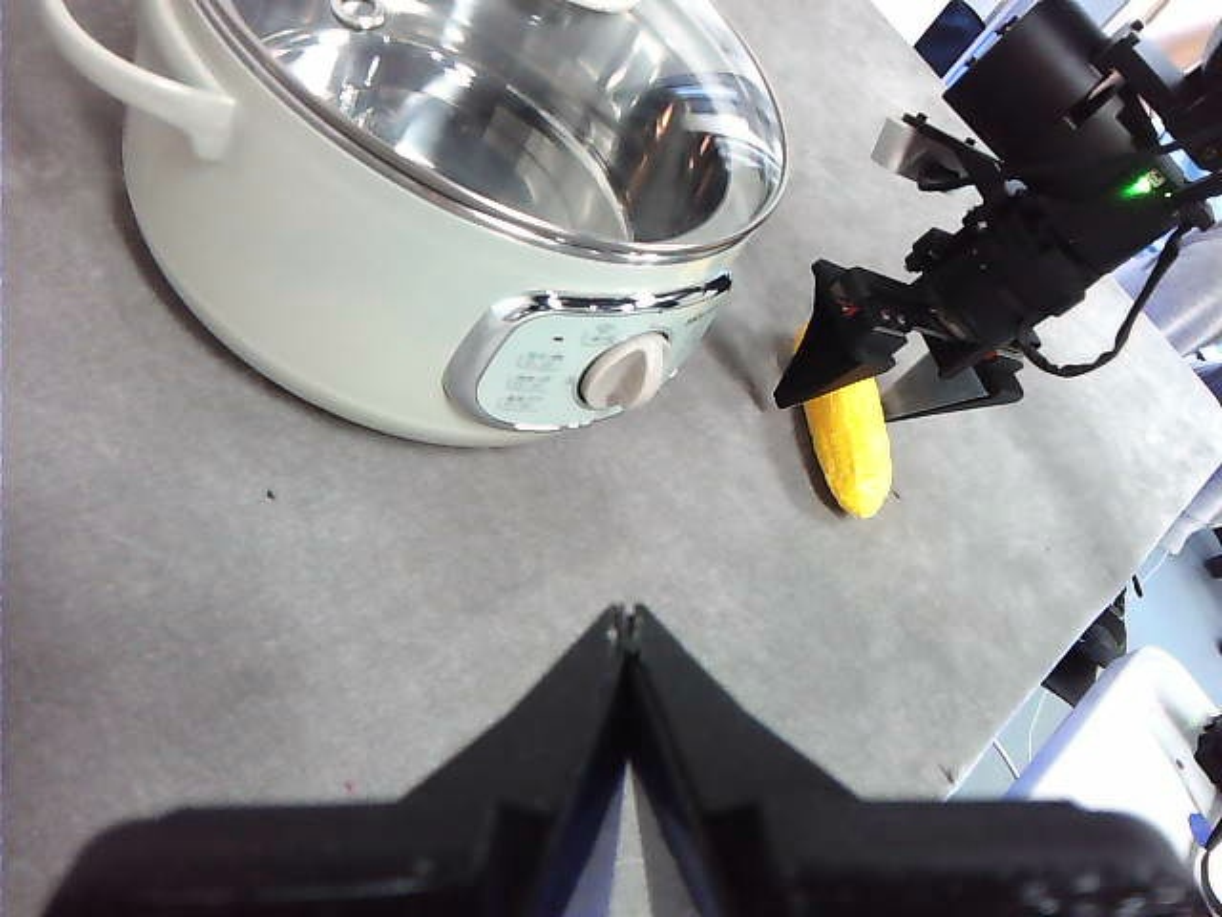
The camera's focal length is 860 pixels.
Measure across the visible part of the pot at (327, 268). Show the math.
True size ≈ 23.4 cm
Opposite edges: (136, 224), (762, 224)
Size in the image = 762 − 136 = 626 px
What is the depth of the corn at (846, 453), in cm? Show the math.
True size ≈ 4.3 cm
Opposite edges: (817, 462), (890, 441)
Size in the image = √((890 − 817)² + (462 − 441)²) = 76 px
Distance = focal length × true size / size in the image = 860 × 4.3 / 76 = 48.7 cm
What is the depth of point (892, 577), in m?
0.471
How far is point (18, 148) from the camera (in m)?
0.358
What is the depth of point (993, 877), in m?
0.051
